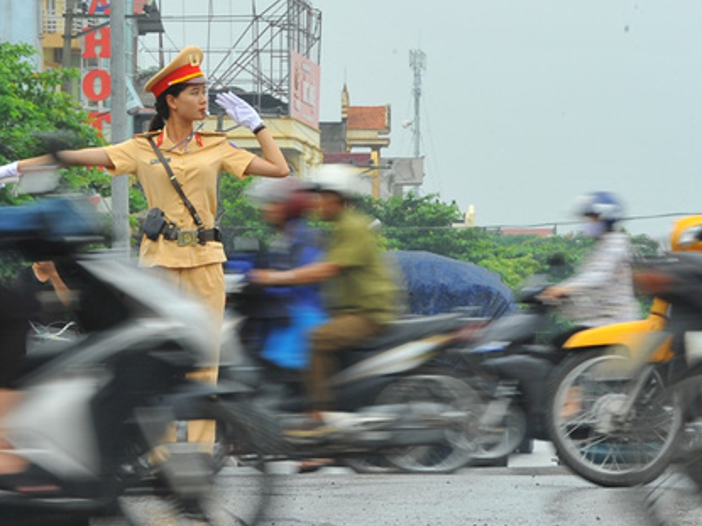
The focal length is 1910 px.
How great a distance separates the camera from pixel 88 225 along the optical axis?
17.2ft

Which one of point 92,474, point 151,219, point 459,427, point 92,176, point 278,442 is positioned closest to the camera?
point 92,474

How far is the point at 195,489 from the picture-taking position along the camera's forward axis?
5.48 metres

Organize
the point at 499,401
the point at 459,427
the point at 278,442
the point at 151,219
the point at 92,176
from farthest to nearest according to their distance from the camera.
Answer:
the point at 92,176 → the point at 499,401 → the point at 459,427 → the point at 151,219 → the point at 278,442

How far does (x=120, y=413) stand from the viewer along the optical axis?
528cm

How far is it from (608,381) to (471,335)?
1.28 metres

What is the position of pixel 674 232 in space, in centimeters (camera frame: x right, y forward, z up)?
(144, 856, 14)

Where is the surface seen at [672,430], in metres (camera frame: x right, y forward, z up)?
(0.87, 5.21, -0.45)

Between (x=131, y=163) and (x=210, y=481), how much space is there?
9.70 feet

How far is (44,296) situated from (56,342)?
6.0 inches

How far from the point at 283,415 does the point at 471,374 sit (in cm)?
170

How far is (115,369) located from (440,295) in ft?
109

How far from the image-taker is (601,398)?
356 inches

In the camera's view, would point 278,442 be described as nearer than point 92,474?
No

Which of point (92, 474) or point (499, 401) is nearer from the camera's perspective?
point (92, 474)

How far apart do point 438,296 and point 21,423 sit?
3333 cm

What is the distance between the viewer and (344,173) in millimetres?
9352

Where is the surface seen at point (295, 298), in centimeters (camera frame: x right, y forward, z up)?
(-27, 916, -17)

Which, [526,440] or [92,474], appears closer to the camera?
[92,474]

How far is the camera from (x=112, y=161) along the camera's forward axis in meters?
8.13

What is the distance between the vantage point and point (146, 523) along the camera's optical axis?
5583 millimetres

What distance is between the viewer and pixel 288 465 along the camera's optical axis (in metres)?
12.0

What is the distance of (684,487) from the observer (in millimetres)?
5353
